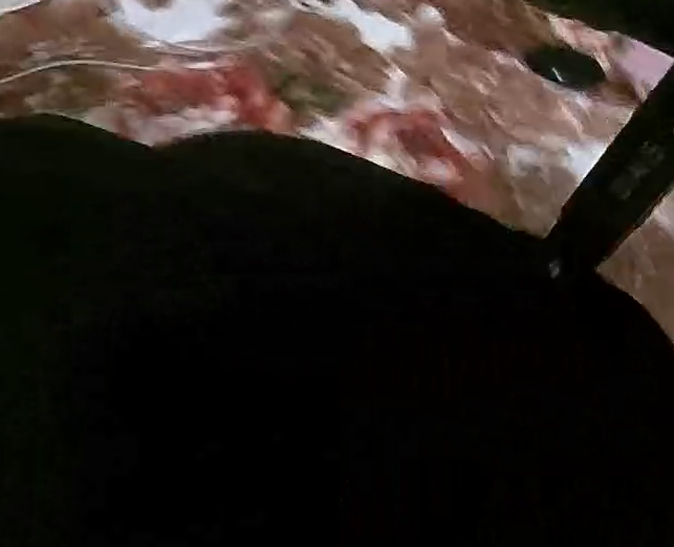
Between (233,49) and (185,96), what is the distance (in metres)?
0.09

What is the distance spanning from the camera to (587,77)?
0.65 meters

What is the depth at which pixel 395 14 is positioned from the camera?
0.63 m

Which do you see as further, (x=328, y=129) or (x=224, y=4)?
(x=224, y=4)

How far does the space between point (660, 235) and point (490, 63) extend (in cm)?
27.3

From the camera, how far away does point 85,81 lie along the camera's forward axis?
1.607 ft

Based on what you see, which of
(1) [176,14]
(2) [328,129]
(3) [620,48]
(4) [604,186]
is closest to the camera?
(4) [604,186]

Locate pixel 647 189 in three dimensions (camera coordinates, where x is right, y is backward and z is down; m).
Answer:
(0.088, -0.168, -0.028)

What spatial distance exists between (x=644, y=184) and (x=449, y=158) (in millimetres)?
290

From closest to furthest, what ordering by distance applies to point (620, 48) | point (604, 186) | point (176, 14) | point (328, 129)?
1. point (604, 186)
2. point (328, 129)
3. point (176, 14)
4. point (620, 48)

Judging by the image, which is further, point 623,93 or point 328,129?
point 623,93

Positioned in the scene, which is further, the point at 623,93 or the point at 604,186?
the point at 623,93

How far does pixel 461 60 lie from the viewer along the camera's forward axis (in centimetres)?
60.0

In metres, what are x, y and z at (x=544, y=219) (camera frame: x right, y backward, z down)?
(0.136, -0.411, -0.041)

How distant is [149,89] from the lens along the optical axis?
0.49m

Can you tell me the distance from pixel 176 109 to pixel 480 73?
290 millimetres

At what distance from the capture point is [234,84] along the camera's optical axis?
508 millimetres

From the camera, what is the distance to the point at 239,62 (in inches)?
20.90

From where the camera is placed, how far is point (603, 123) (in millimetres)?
571

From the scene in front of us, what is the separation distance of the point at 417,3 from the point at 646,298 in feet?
1.41

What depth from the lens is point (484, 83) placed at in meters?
0.58

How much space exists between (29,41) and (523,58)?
1.572 feet

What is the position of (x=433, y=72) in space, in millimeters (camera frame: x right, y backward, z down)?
(90, -566, -186)
